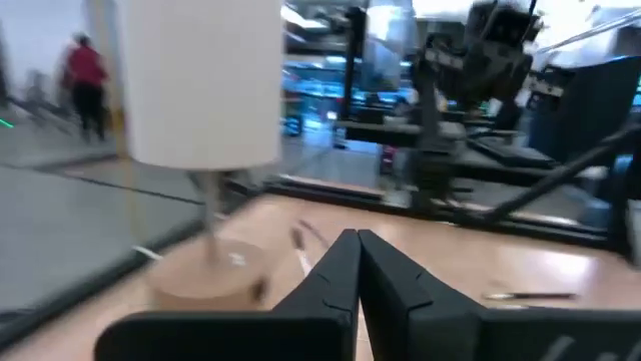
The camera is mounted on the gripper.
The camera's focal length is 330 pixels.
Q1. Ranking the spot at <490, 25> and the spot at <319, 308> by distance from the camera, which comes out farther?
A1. the spot at <490, 25>

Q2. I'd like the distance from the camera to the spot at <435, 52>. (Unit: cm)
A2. about 42.0 cm

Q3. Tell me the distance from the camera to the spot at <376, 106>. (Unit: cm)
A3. about 117.0 cm

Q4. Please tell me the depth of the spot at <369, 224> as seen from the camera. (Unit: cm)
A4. about 65.0 cm

